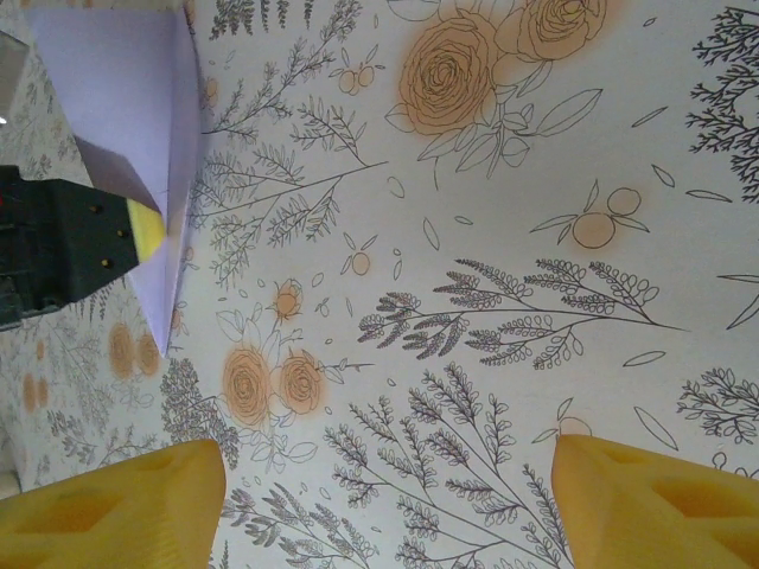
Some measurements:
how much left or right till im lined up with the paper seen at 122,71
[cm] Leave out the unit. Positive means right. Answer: -14.1
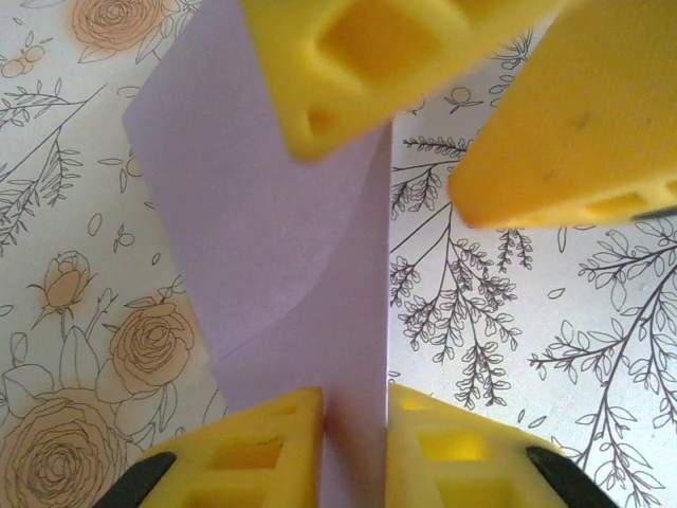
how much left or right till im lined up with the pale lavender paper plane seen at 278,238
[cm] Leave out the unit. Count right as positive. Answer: -2.2
